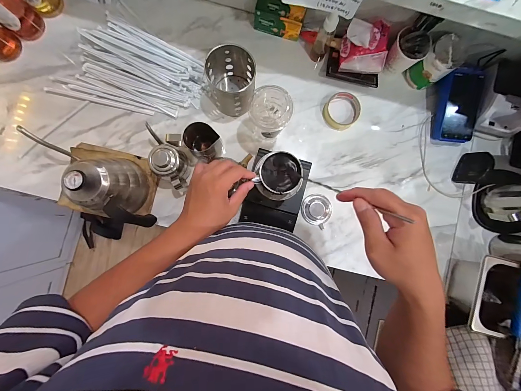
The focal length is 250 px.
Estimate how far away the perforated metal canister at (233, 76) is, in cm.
55.1
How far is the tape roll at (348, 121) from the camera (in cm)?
60.4
